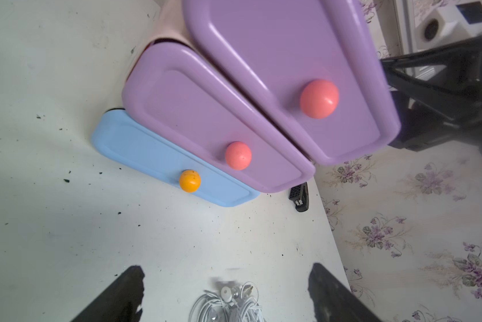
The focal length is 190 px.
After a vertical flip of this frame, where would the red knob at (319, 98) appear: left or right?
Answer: Right
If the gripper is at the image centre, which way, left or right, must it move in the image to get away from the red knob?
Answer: Left
